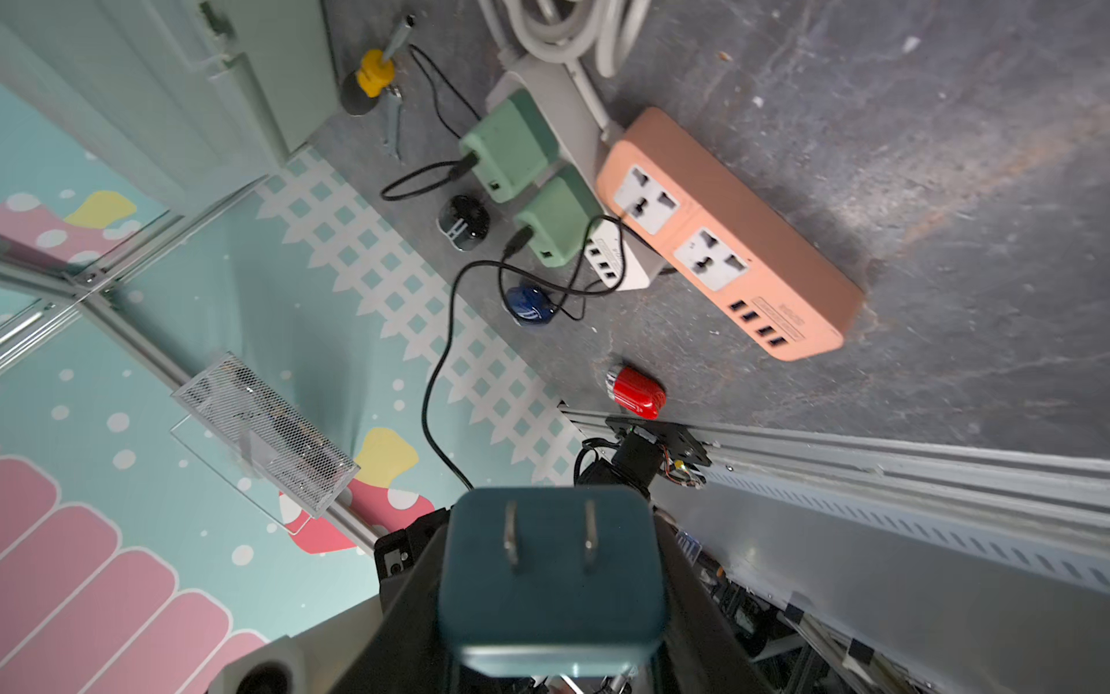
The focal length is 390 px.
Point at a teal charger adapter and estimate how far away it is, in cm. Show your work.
Position in the image: (514, 146)
Edge pixels: (477, 177), (544, 118)
Span in the image = sqrt((544 - 477)^2 + (177 - 118)^2) = 89 px
Actual span: about 5.1 cm
Depth = focal length * actual span / span in the image = 390 * 5.1 / 89 = 22.3 cm
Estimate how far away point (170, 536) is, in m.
0.642
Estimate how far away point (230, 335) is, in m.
0.700
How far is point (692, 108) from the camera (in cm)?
20.4
